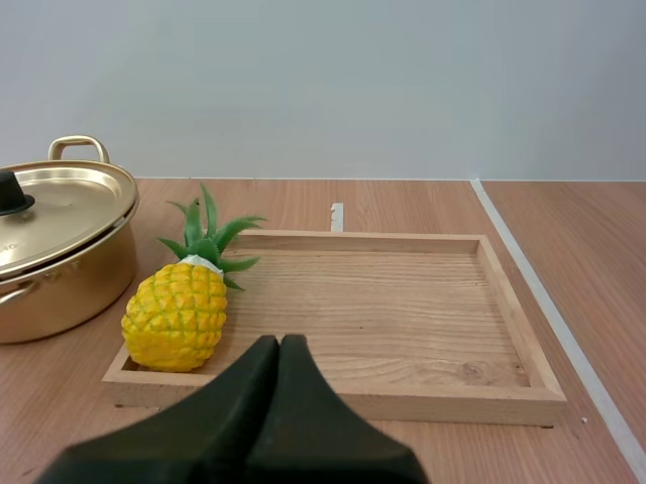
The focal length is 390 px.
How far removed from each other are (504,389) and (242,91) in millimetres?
372

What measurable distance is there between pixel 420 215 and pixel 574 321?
175mm

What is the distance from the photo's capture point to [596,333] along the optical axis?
0.278m

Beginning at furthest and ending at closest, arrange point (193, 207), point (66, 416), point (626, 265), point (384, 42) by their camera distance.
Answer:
point (384, 42)
point (626, 265)
point (193, 207)
point (66, 416)

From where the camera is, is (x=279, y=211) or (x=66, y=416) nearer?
(x=66, y=416)

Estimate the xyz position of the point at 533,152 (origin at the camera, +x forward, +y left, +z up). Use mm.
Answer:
(450, -241, 108)

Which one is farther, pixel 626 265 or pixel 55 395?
pixel 626 265

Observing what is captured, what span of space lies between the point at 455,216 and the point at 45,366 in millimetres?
374

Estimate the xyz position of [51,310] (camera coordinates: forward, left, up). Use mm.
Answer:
(264, 186, -44)

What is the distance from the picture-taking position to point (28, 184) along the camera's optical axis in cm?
32.9

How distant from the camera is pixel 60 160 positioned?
1.136 ft

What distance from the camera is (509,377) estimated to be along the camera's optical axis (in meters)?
0.241

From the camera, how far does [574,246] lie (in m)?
0.363

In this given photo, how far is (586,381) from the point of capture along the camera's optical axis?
0.805 ft

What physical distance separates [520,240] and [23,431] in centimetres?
40.5

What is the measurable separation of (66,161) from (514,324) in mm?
391

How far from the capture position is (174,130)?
1.481ft

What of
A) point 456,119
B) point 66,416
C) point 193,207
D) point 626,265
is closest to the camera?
point 66,416

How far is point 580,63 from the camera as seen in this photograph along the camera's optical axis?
386 mm

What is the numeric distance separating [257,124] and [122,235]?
21.5 centimetres

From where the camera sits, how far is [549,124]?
428 mm

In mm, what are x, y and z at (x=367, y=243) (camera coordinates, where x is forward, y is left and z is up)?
(341, -37, 2)

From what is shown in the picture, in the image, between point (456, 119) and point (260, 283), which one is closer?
point (260, 283)
